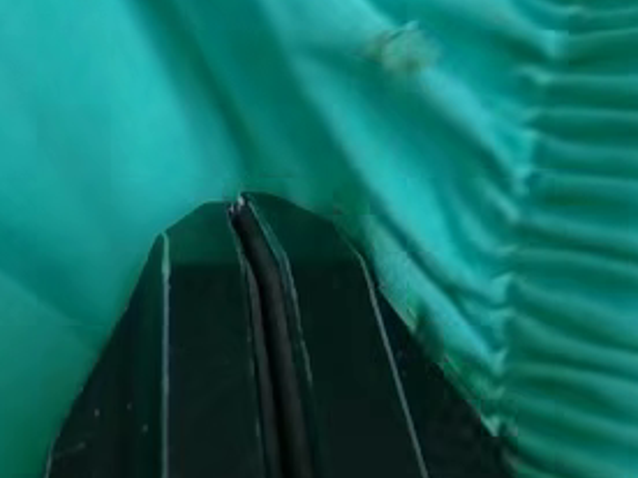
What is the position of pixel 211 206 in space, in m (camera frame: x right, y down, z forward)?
(-0.010, -0.003, 0.082)

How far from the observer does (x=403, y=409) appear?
0.067 m

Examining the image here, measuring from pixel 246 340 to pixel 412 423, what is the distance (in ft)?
0.043

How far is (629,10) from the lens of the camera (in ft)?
0.276

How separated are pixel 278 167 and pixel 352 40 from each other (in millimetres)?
14

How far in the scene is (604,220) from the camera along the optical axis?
84 millimetres

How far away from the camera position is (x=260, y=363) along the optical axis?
69 millimetres

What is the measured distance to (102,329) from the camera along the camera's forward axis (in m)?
0.089

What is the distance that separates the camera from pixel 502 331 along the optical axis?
0.086 meters

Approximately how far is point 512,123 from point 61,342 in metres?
0.048

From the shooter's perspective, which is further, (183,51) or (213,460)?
(183,51)

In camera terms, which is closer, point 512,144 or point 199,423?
point 199,423

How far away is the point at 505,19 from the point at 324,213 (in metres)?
0.025

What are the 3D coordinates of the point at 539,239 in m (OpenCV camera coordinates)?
(0.019, 0.000, 0.086)

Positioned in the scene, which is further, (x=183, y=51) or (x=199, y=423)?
(x=183, y=51)

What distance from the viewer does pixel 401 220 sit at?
0.287 feet

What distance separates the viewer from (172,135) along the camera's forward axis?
9.2 centimetres

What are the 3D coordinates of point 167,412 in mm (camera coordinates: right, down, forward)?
(-11, 12, 63)

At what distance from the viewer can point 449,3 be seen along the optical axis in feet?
0.290
